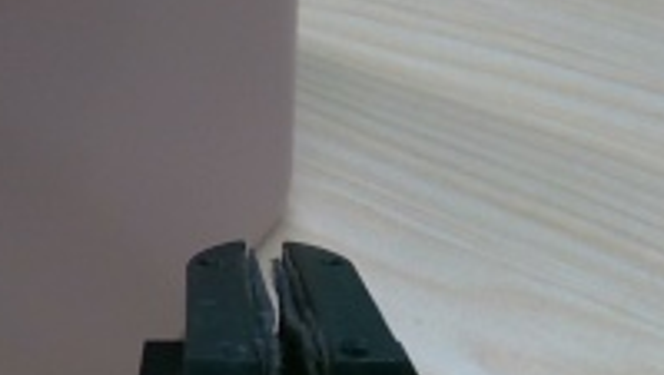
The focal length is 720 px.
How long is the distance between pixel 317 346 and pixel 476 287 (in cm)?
12.8

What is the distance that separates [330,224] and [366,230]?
0.035 feet

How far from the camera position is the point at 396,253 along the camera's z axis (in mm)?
210

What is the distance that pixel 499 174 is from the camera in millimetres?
234

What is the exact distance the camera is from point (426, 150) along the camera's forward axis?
9.46 inches

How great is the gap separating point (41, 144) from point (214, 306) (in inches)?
1.30

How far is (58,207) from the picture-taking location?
10.6cm

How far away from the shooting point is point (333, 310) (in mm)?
86

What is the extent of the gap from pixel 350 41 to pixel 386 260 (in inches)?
4.11

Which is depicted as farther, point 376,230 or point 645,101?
point 645,101

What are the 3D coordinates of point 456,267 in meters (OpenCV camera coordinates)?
(0.033, 0.022, 0.207)

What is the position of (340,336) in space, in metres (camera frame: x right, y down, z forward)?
(0.001, 0.016, 0.079)

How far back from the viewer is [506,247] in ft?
0.700

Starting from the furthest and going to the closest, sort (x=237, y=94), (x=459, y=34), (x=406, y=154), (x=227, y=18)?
(x=459, y=34), (x=406, y=154), (x=237, y=94), (x=227, y=18)

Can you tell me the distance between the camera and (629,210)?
8.85 inches

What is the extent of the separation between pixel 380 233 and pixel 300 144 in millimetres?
45

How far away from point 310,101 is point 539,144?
0.075 m

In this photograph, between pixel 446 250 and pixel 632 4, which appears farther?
pixel 632 4

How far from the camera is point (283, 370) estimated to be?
0.287 feet

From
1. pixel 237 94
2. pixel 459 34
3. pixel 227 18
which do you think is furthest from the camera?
pixel 459 34

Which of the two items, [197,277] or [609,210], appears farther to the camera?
[609,210]

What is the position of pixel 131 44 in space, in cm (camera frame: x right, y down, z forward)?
(-3.1, -2.2, 10.9)

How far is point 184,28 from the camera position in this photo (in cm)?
12.6
